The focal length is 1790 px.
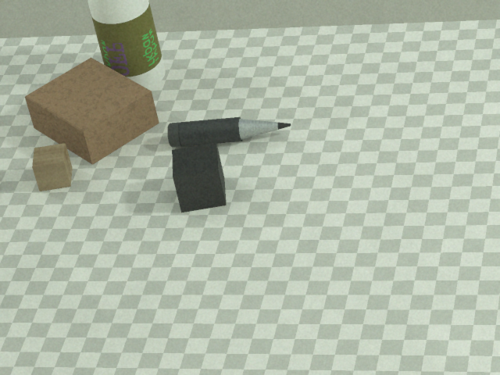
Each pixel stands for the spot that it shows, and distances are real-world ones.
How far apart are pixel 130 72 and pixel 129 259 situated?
205mm

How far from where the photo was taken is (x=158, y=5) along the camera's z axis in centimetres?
173.6

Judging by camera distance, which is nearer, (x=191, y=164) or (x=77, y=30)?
(x=191, y=164)

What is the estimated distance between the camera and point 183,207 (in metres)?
1.26

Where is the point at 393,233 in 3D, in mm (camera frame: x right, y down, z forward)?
(96, 31, 1202)

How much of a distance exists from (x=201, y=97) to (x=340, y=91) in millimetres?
108

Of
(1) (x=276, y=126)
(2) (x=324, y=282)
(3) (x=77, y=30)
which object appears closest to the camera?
(2) (x=324, y=282)

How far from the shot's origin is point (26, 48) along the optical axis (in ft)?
4.82

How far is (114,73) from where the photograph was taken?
1.36 m

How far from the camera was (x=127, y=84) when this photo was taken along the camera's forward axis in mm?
1343

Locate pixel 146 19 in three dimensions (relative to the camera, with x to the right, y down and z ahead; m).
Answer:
(-0.079, -0.128, 1.363)

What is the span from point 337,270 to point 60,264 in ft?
0.64

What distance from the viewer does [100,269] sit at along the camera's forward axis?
48.18 inches

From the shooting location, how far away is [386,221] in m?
1.21

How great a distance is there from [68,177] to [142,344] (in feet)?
0.63

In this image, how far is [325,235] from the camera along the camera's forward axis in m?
1.21

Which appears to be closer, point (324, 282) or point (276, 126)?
point (324, 282)
